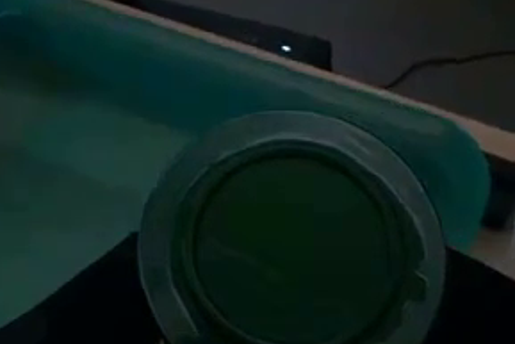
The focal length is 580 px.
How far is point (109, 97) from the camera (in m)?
0.241
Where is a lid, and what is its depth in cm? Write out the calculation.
Pixel: (293, 250)
Endpoints: (139, 261), (442, 261)
Size in pixels = 442 - 139 = 303 px
True size ~ 4.5 cm
Depth = focal length * true size / size in pixels = 580 * 4.5 / 303 = 8.6 cm
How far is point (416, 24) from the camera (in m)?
1.246
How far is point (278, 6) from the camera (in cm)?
128.7
